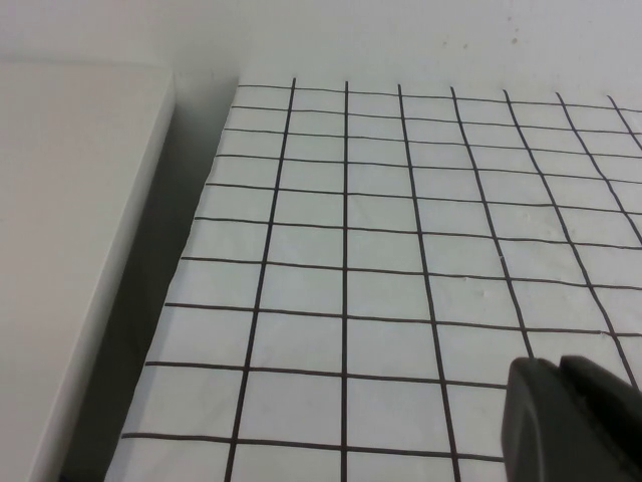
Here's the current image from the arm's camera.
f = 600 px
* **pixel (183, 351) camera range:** 31 cm
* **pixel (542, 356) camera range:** 32 cm
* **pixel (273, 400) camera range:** 29 cm
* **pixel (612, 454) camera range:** 8 cm
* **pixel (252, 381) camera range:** 30 cm
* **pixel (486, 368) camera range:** 31 cm
